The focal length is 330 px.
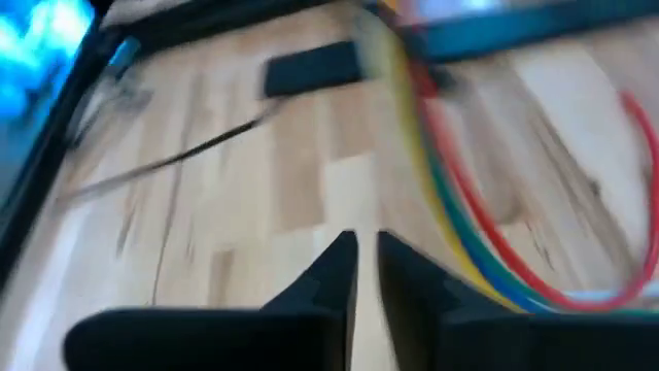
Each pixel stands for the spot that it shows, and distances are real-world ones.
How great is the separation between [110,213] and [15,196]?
109 millimetres

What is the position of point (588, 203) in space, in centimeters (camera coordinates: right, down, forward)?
(14.9, 0.9, 19.2)

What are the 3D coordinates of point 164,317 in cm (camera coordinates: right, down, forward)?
(-1.7, 1.3, 3.4)

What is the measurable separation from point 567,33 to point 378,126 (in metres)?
0.165

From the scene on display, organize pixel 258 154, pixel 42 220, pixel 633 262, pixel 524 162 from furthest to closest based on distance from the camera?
pixel 42 220
pixel 258 154
pixel 524 162
pixel 633 262

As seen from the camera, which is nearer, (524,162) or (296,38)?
(524,162)

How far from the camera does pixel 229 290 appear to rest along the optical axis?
0.224m

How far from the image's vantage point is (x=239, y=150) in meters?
0.288

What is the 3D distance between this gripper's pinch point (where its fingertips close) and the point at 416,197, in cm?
12.3

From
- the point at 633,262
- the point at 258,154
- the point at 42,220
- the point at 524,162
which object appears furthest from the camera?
the point at 42,220

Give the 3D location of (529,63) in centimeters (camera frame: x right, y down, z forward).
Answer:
(15.2, -9.6, 25.4)

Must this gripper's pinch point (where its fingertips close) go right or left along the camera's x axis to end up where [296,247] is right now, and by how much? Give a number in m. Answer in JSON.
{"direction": "left", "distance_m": 0.035}

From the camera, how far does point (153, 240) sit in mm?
262

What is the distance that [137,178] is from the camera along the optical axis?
0.304 meters

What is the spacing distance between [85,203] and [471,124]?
1.114ft

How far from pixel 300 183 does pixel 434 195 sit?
0.321 ft

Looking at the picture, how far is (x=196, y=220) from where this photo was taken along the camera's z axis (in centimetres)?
26.1

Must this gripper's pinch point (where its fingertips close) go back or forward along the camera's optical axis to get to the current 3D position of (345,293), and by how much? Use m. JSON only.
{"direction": "back", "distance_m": 0.045}

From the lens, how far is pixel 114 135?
1.140 ft

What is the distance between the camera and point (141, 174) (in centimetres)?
30.5

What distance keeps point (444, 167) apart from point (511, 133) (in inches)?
2.05

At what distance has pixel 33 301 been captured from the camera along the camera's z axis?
26.2 cm

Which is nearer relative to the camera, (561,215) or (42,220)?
(561,215)

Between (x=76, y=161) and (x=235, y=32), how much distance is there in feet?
0.725

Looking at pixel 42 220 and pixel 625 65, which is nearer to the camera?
pixel 625 65

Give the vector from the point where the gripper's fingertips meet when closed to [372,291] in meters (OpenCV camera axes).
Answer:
(0.014, 0.042, 0.090)

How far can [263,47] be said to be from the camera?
1.174 ft
